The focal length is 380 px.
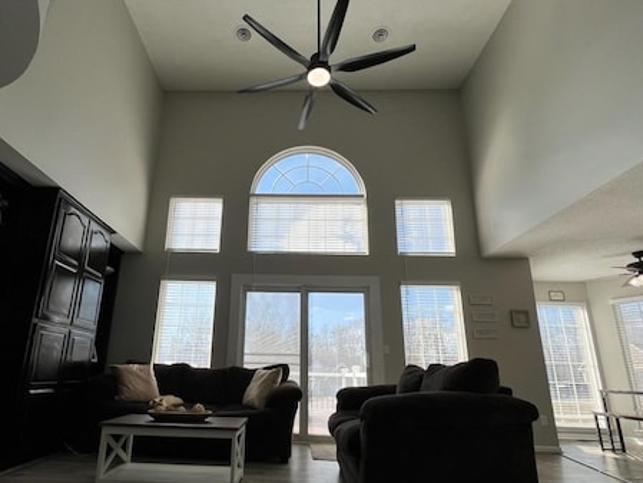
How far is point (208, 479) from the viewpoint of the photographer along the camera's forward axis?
89.2 inches

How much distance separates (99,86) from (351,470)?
4.11 m

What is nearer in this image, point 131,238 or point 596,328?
point 131,238

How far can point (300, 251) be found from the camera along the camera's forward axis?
5026mm

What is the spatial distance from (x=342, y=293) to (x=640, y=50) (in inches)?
129

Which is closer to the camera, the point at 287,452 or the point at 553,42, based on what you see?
the point at 287,452

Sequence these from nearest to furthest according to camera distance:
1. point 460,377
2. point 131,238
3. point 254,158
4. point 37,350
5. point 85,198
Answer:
1. point 460,377
2. point 37,350
3. point 85,198
4. point 131,238
5. point 254,158

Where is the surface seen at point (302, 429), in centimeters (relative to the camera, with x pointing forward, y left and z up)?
(421, 23, -214)

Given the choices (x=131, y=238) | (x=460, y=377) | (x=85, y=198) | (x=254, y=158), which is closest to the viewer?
(x=460, y=377)

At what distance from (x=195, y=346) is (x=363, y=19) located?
4.41 meters

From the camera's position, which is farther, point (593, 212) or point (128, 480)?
point (593, 212)

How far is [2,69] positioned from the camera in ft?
5.86

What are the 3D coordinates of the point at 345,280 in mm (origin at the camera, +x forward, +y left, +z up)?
(4869, -272, -506)

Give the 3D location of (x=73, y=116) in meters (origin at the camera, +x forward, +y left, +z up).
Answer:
(3.24, 2.20, 1.09)

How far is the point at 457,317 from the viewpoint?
15.9 ft

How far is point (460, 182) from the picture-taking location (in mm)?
5521

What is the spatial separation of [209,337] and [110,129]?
259 centimetres

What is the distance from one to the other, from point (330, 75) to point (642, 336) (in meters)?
5.67

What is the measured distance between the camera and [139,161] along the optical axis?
473 cm

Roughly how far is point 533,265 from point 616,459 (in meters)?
2.33

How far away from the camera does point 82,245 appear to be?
11.2ft

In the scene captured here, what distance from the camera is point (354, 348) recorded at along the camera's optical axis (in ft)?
15.3

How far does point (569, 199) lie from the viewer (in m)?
3.64
